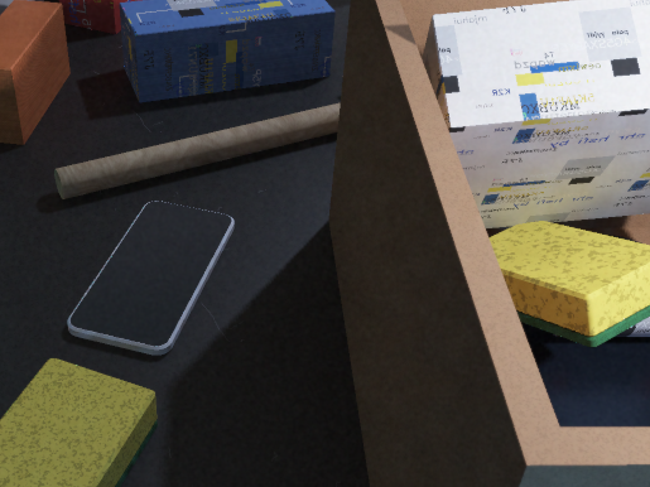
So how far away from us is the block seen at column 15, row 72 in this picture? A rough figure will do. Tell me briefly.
710 mm from the camera.
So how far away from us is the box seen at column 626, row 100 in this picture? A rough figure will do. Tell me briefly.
433 mm from the camera.
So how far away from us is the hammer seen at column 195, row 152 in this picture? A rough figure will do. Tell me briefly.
721 mm from the camera.
